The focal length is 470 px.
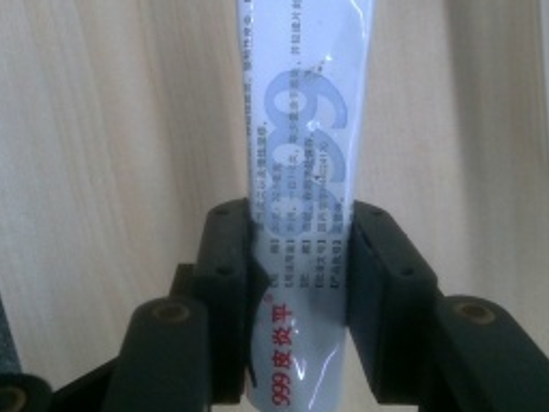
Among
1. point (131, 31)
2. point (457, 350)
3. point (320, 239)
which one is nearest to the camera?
point (457, 350)

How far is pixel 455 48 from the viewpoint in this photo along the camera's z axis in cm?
17.6

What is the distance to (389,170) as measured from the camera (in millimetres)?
181

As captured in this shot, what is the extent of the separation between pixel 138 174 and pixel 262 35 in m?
0.105

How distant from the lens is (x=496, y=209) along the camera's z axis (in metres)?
0.190

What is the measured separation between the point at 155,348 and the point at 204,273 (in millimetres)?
16

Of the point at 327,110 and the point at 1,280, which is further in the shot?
the point at 1,280

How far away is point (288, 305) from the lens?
0.089 meters

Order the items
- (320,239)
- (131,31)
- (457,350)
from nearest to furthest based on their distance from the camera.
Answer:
(457,350)
(320,239)
(131,31)

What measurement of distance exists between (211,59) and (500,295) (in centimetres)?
15.0

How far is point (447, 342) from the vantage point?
0.066 meters

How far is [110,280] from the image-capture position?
0.575 feet

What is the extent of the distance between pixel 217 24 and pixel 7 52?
7.3 cm

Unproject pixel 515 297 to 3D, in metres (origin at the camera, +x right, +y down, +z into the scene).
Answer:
(0.100, 0.038, 0.199)

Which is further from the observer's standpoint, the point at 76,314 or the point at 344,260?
the point at 76,314

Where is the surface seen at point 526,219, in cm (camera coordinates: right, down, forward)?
(10.1, 0.6, 19.3)

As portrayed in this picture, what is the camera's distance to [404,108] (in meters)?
0.177

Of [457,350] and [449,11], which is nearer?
[457,350]

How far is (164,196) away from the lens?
17.2 cm

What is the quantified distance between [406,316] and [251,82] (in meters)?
0.046

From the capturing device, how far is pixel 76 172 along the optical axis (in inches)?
6.53

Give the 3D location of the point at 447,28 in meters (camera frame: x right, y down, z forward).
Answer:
(0.063, -0.065, 0.174)

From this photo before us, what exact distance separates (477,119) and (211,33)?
0.105 m
